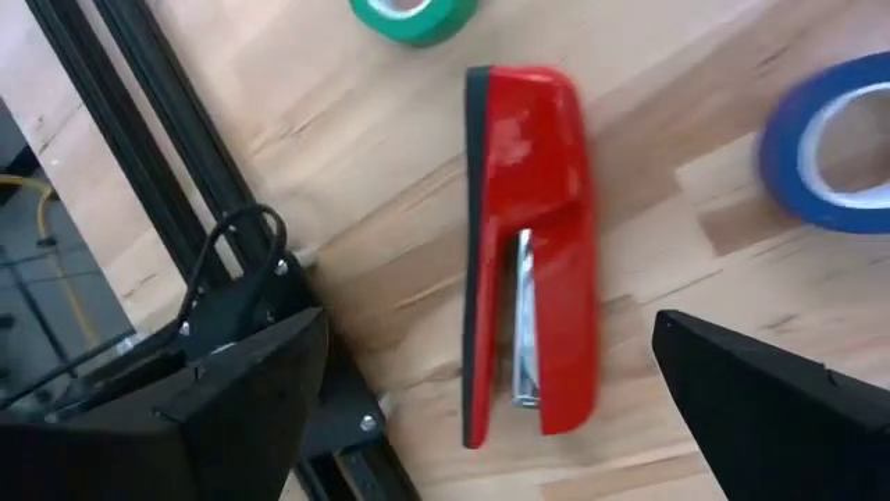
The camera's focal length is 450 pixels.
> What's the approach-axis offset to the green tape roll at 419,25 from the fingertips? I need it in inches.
~5.0 in
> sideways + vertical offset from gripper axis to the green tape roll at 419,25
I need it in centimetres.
left: 2.3 cm and up: 8.3 cm
